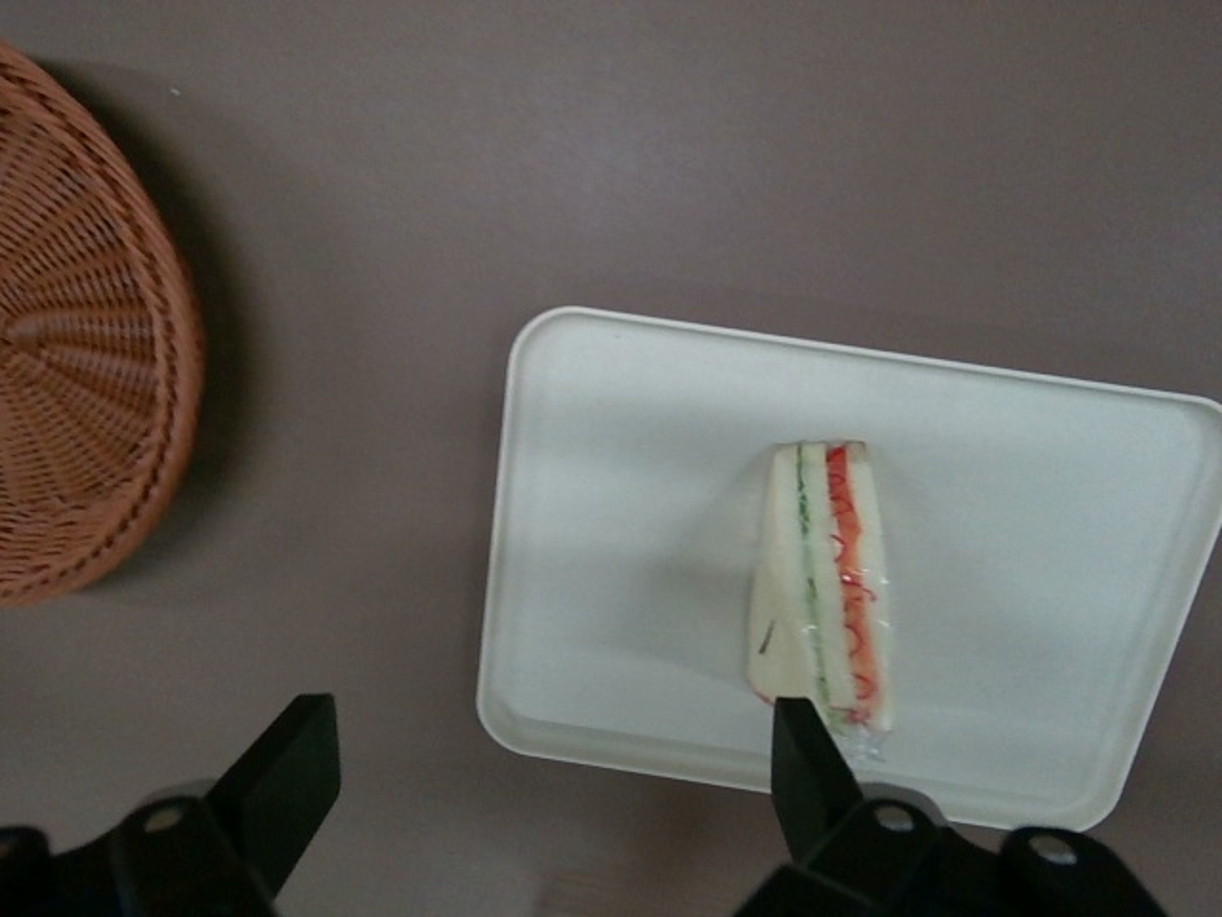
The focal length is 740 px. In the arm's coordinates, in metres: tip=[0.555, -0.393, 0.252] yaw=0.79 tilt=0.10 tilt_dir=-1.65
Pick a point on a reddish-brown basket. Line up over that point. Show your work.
Reddish-brown basket: pixel (77, 440)
Going straight down, the gripper lands at: (624, 461)
Gap right in the picture ≈ -0.301 m
Gap up in the picture ≈ 0.016 m
Picture right, in the arm's axes = (cos(yaw), sin(yaw)) = (cos(0.79), sin(0.79)) = (0.704, 0.710)
Picture up, in the arm's axes = (-sin(yaw), cos(yaw)) = (-0.710, 0.704)
Move = gap right × picture right + gap up × picture up = -0.301 × (0.704, 0.710) + 0.016 × (-0.710, 0.704) = (-0.223, -0.202) m
Goal = tip + move = (0.555, -0.393) + (-0.223, -0.202) = (0.332, -0.595) m
Distance to move = √((-0.223)² + (-0.202)²) = 0.301 m
Lined up already (within 0.02 m)? 0.301 ≥ 0.02, so no
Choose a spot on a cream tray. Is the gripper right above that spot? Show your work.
Cream tray: pixel (631, 497)
Going straight down, the gripper lands at: (624, 461)
Gap right in the picture ≈ 0.003 m
Gap up in the picture ≈ -0.020 m
Picture right, in the arm's axes = (cos(yaw), sin(yaw)) = (cos(0.79), sin(0.79)) = (0.704, 0.710)
Picture up, in the arm's axes = (-sin(yaw), cos(yaw)) = (-0.710, 0.704)
Move = gap right × picture right + gap up × picture up = 0.003 × (0.704, 0.710) + (-0.020) × (-0.710, 0.704) = (0.016, -0.012) m
Goal = tip + move = (0.555, -0.393) + (0.016, -0.012) = (0.571, -0.405) m
Distance to move = √(0.016² + (-0.012)²) = 0.02000 m
Lined up (within 0.02 m)? 0.02000 ≥ 0.02, so no
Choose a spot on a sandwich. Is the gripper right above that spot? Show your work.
Sandwich: pixel (831, 583)
Going straight down, the gripper lands at: (624, 461)
Gap right in the picture ≈ 0.101 m
Gap up in the picture ≈ -0.045 m
Picture right, in the arm's axes = (cos(yaw), sin(yaw)) = (cos(0.79), sin(0.79)) = (0.704, 0.710)
Picture up, in the arm's axes = (-sin(yaw), cos(yaw)) = (-0.710, 0.704)
Move = gap right × picture right + gap up × picture up = 0.101 × (0.704, 0.710) + (-0.045) × (-0.710, 0.704) = (0.103, 0.040) m
Goal = tip + move = (0.555, -0.393) + (0.103, 0.040) = (0.658, -0.353) m
Distance to move = √(0.103² + 0.040²) = 0.110 m
Lined up (within 0.02 m)? 0.110 ≥ 0.02, so no
